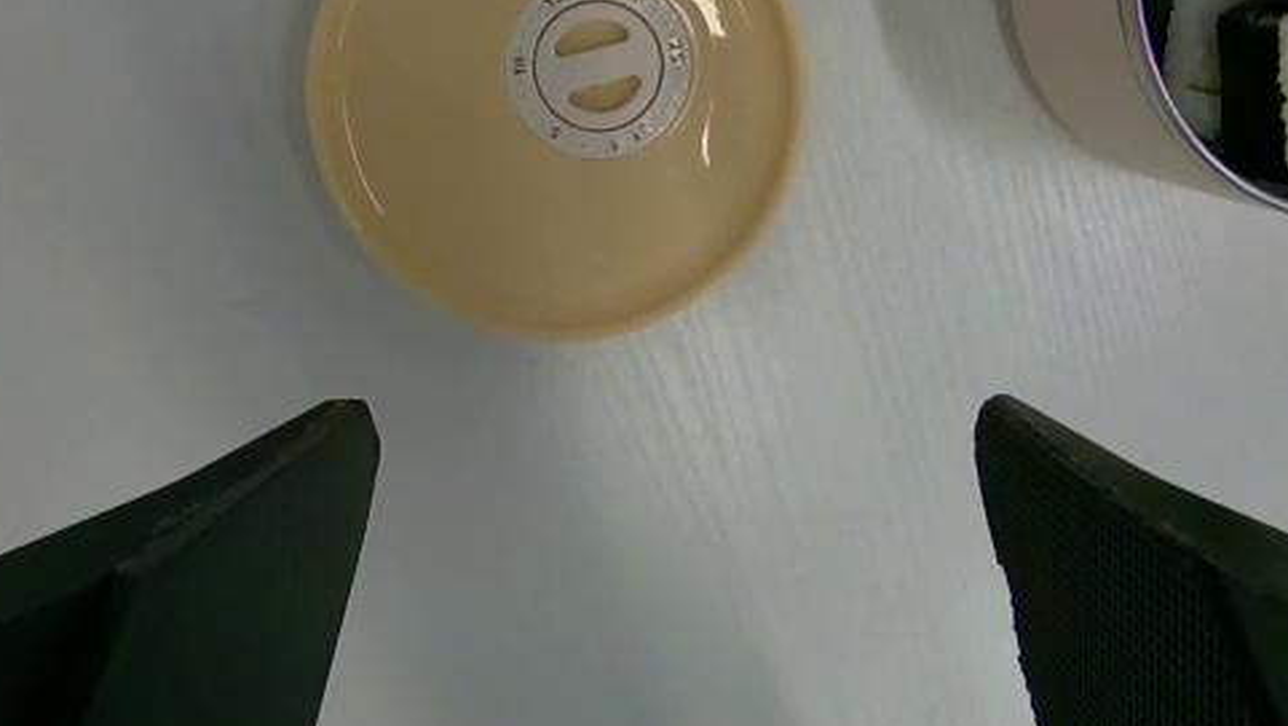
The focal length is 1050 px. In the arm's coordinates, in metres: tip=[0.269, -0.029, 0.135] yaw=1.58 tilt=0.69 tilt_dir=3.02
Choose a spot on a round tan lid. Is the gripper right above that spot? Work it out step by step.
Round tan lid: pixel (552, 73)
Spot straight below the gripper: (623, 285)
Offset right in the picture ≈ -0.016 m
Offset up in the picture ≈ 0.051 m
Picture right, in the arm's axes = (cos(yaw), sin(yaw)) = (cos(1.58), sin(1.58)) = (-0.009, 1.000)
Picture up, in the arm's axes = (-sin(yaw), cos(yaw)) = (-1.000, -0.009)
Move = offset right · picture right + offset up · picture up = -0.016 · (-0.009, 1.000) + 0.051 · (-1.000, -0.009) = (-0.051, -0.016) m
Goal = tip + move = (0.269, -0.029) + (-0.051, -0.016) = (0.218, -0.045) m
Length of the move = √((-0.051)² + (-0.016)²) = 0.053 m
Lined up (within 0.02 m)? 0.053 ≥ 0.02, so no
